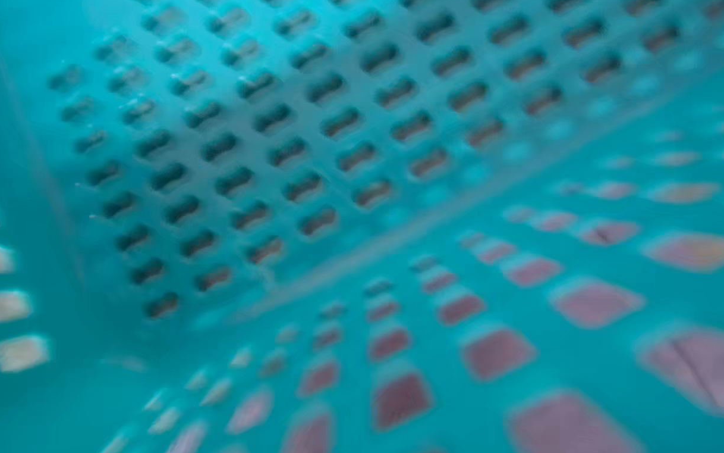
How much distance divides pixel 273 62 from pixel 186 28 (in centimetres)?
3.0

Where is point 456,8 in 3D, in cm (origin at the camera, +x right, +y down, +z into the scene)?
(2.9, -6.2, 12.8)

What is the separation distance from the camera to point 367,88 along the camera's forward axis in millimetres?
129

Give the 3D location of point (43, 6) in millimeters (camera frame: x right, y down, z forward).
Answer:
(-105, -67, 137)

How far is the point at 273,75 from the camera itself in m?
0.132

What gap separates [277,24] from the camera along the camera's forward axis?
0.133 metres

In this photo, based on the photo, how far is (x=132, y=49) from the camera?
13.5cm

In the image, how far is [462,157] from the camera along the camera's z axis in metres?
0.125

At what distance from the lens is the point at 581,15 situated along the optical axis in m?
0.125

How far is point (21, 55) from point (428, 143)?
0.136 meters

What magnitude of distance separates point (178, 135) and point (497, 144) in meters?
0.102

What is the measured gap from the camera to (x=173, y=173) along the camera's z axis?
0.135 m

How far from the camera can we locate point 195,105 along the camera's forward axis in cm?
13.4

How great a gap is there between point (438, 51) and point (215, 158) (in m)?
0.078

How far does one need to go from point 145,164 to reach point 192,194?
1.8 cm

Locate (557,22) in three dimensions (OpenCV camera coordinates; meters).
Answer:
(0.059, -0.057, 0.125)

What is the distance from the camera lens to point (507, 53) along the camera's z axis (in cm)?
12.6

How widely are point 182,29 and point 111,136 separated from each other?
4.0 centimetres
